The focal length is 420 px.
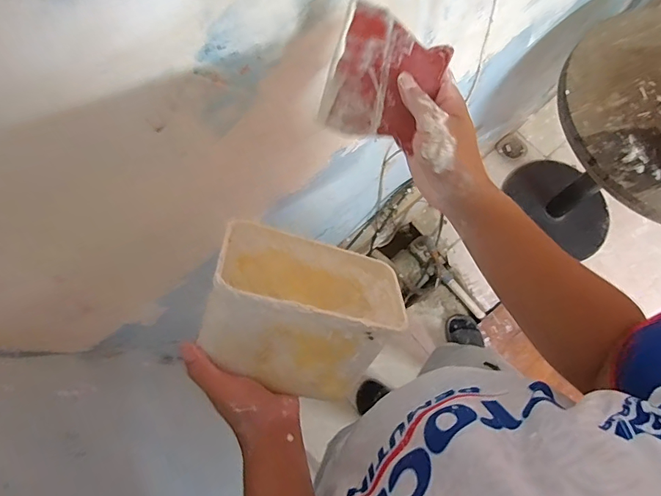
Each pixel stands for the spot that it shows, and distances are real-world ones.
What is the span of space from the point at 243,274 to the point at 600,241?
5.285 ft

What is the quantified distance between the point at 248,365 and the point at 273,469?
3.87 inches

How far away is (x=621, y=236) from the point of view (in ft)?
5.188

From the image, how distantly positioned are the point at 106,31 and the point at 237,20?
0.112 m

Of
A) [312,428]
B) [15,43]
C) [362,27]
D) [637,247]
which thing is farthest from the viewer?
[637,247]

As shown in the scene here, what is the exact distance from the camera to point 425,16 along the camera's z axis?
0.556m

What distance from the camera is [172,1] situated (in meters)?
0.321

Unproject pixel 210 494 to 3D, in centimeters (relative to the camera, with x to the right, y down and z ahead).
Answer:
(-17.7, 37.1, 72.7)

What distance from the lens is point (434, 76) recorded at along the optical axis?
0.362 m

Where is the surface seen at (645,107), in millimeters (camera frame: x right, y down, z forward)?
(734, -326, 878)

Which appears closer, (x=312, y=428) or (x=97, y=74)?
(x=97, y=74)

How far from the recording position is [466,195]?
35.3 centimetres

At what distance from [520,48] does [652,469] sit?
1.028m

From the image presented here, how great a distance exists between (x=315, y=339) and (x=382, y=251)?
116.8 centimetres

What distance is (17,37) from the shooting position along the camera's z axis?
11.00 inches

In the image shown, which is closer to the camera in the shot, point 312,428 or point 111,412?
point 111,412

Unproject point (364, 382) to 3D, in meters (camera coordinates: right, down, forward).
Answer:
(0.129, 0.446, 1.498)

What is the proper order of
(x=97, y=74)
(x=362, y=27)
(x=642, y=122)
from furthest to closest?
(x=642, y=122)
(x=362, y=27)
(x=97, y=74)

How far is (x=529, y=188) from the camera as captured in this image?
155.8cm

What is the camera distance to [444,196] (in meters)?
0.365

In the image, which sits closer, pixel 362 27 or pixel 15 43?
pixel 15 43

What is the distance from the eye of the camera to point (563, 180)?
157.9cm

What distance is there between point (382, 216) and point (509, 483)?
988 mm
